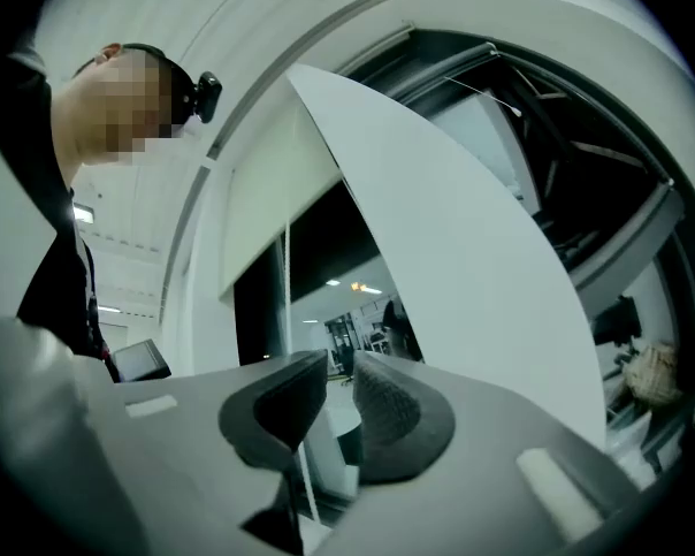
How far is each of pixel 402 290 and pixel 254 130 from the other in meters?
1.309

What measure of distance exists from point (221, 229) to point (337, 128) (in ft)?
2.973

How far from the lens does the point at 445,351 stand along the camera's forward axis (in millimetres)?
81

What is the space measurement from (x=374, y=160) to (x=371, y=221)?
57mm

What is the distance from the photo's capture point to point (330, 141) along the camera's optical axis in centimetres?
16.1

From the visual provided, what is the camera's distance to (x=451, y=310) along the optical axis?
8.1 centimetres

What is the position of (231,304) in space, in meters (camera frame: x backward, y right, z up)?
(-0.684, -0.513, -0.122)

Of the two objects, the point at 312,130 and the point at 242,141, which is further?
the point at 242,141

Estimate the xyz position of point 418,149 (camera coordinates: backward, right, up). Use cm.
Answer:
(-10.3, 5.2, 9.4)

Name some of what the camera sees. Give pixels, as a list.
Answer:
- chain (287,289)

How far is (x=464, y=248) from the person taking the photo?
0.081m

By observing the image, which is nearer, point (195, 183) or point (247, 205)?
point (247, 205)

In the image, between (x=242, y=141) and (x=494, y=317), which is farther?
(x=242, y=141)

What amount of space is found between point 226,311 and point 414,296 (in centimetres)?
79.9

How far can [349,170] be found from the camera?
13.8cm

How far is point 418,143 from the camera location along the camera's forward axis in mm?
103

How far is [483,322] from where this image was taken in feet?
0.232

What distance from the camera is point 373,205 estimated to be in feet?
0.388
